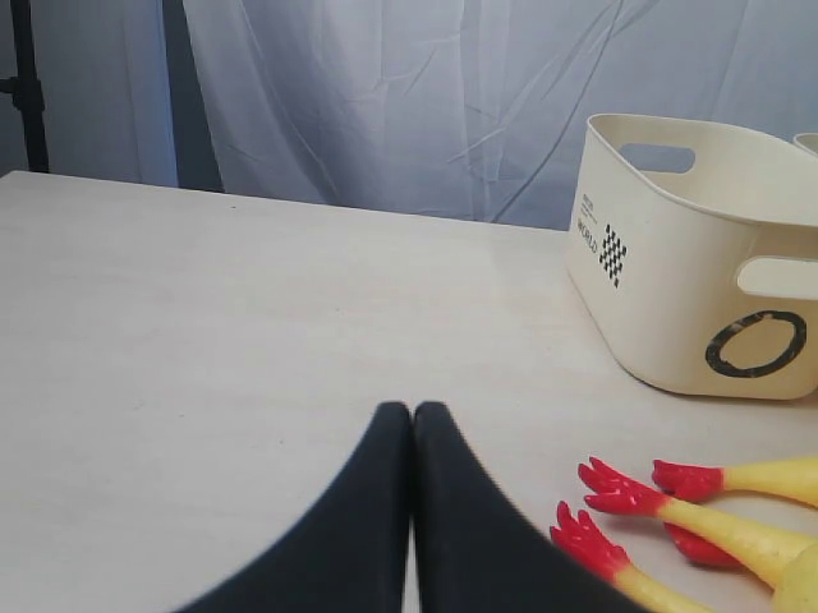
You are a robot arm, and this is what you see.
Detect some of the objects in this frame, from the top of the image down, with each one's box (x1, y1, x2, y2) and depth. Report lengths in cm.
- beige plastic basket: [566, 115, 818, 400], 40.6 cm
- yellow and red toy: [552, 458, 818, 613], 29.0 cm

